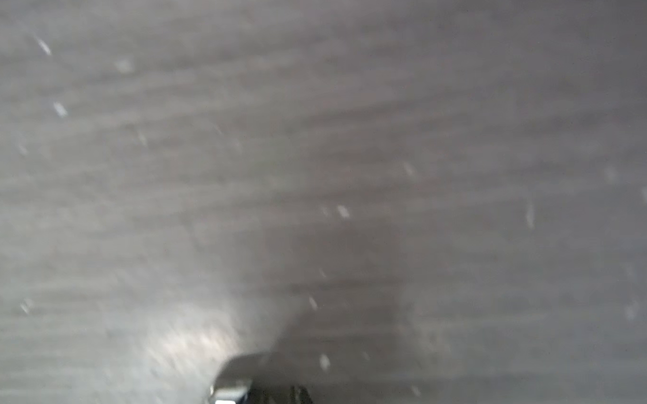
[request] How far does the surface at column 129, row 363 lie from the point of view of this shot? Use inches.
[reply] 3.6in.
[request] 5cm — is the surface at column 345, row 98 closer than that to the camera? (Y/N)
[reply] N.
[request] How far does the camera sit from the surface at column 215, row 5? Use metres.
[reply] 0.073m.
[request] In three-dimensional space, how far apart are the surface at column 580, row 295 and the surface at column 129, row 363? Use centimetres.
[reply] 12.5cm.
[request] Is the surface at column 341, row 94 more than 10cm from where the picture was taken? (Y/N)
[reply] N.
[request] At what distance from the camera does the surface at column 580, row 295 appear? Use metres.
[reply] 0.084m.
